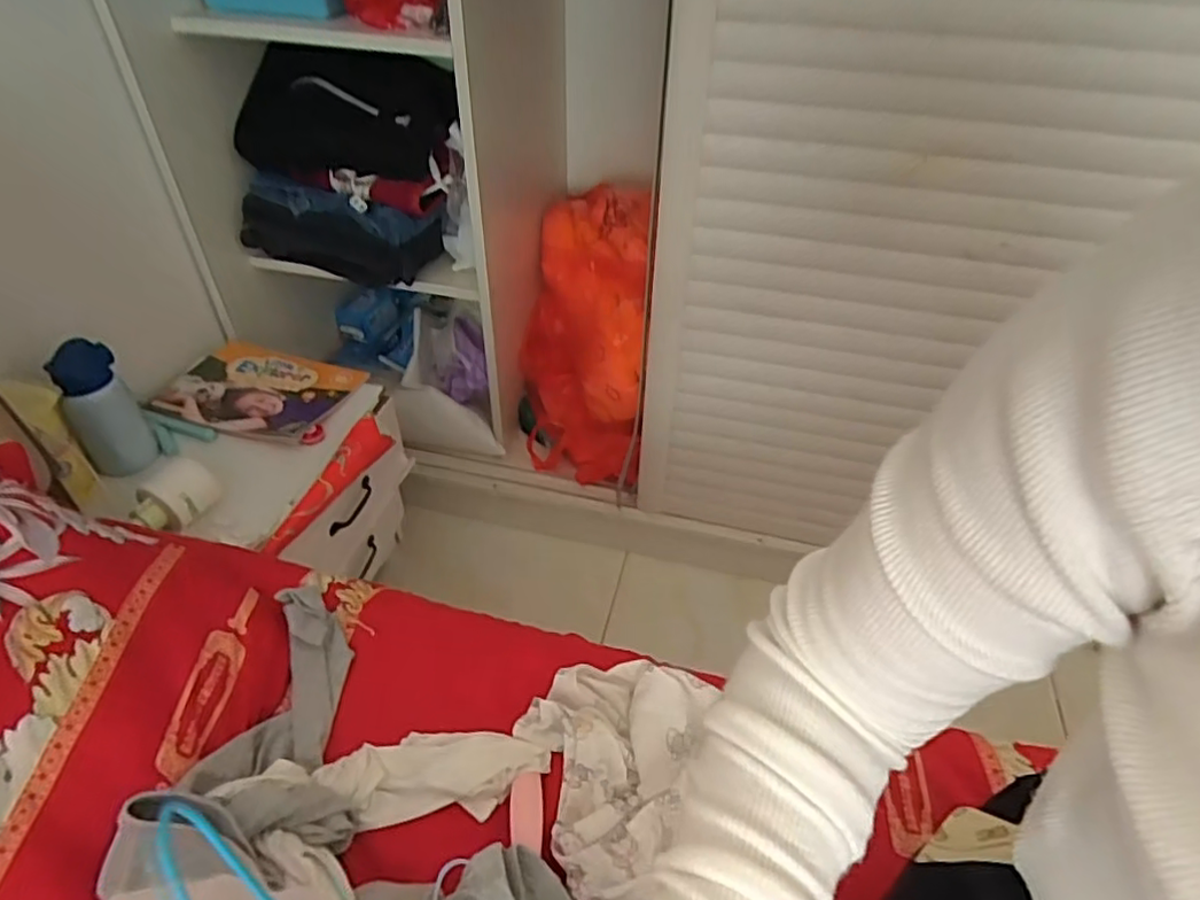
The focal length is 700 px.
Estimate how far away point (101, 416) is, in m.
0.910
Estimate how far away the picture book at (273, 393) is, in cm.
114.5
